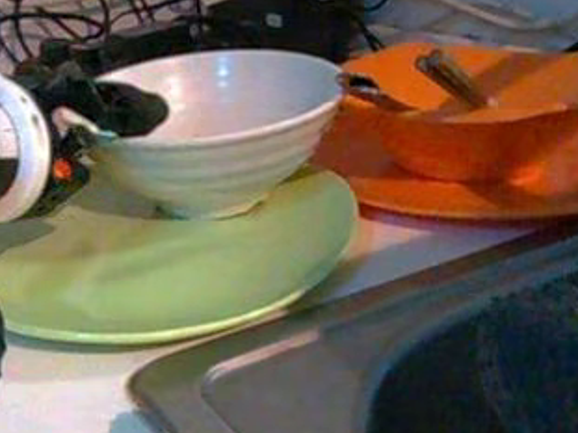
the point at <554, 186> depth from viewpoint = 0.454 metres
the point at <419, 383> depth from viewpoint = 0.315 metres
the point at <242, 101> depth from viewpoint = 0.464 metres
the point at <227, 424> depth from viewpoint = 0.263 metres
